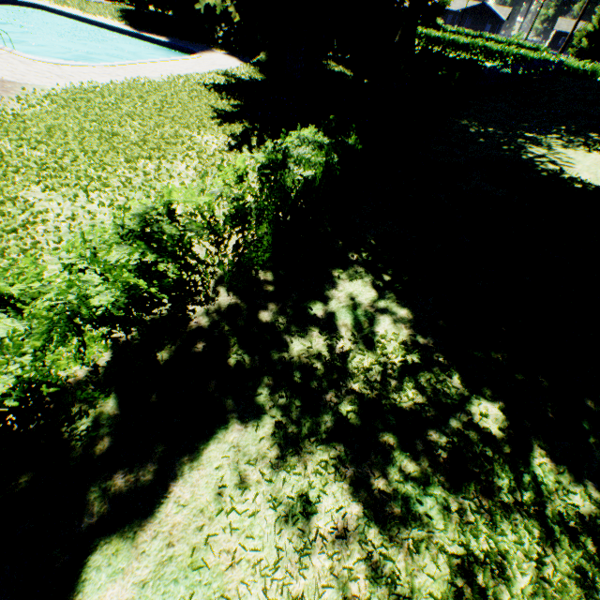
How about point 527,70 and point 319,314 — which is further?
point 527,70

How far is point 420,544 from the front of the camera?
283 cm

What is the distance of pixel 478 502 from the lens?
125 inches

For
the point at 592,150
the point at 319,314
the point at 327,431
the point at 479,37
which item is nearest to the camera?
the point at 327,431

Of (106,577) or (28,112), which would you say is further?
(28,112)

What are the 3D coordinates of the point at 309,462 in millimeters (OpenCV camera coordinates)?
(115, 1903, 3510)

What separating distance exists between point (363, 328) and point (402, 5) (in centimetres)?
2025

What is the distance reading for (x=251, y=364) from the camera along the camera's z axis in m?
4.39

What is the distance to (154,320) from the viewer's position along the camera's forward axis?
12.2 ft

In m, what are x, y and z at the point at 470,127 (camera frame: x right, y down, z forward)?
(8.81, -8.91, 15.54)

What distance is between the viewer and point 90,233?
3.29m

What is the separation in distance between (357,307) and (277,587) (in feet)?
12.7

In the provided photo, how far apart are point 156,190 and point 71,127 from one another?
440 cm

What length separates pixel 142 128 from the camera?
32.1 feet

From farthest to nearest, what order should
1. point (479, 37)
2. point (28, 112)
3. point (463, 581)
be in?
point (479, 37) > point (28, 112) > point (463, 581)

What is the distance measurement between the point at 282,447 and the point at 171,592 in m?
1.55

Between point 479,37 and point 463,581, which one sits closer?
point 463,581

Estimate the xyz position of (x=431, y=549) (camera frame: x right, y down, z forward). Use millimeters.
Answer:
(1246, 2363, 2838)

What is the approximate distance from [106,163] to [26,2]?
30818 millimetres

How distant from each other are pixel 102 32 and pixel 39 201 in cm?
2594

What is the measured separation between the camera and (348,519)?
3068 millimetres

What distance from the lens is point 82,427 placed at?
356 cm

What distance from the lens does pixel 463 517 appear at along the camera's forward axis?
121 inches
